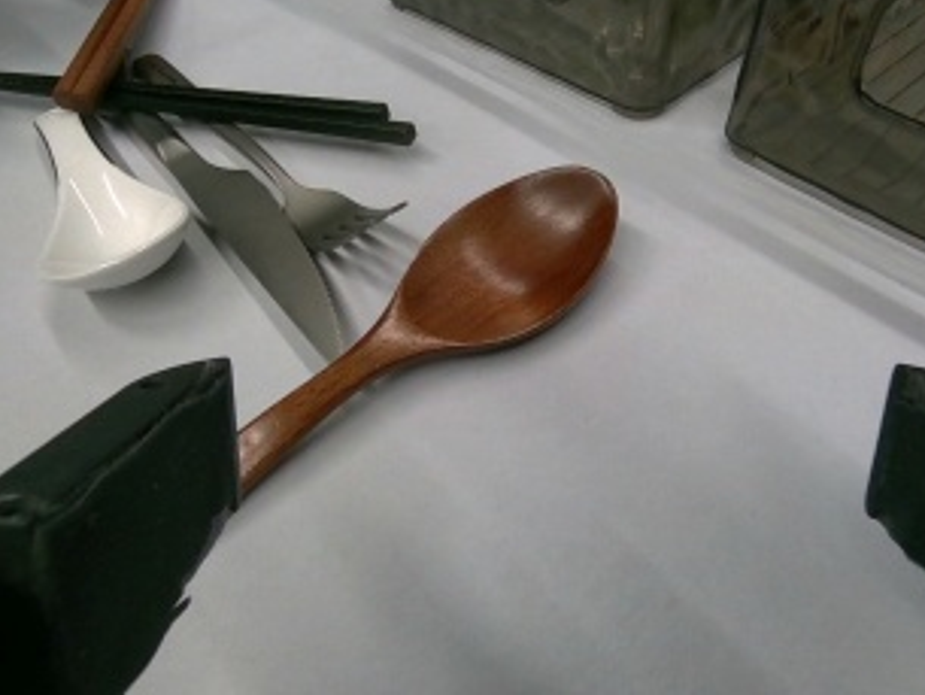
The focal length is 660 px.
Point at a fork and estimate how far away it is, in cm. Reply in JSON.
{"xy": [332, 216], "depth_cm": 20.2}
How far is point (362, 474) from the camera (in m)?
0.149
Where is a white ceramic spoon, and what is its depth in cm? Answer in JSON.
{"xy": [122, 220], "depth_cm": 19.2}
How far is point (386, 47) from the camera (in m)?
0.271
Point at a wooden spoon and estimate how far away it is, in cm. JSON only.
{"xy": [504, 265], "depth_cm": 17.0}
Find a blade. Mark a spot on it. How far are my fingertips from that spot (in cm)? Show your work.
Where the fingertips would meet: pixel (536, 370), depth ≈ 11.2 cm
Blade: pixel (232, 198), depth ≈ 20.9 cm
Forward = object depth - fingertip depth = 20.9 - 11.2 = 9.7 cm
Right of the fingertips ≈ -8.9 cm
Down from the fingertips ≈ -4.9 cm
Total distance = √(forward² + right² + down²) = √(9.7² + (-8.9)² + (-4.9)²) = 14.0 cm
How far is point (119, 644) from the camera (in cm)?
6.2
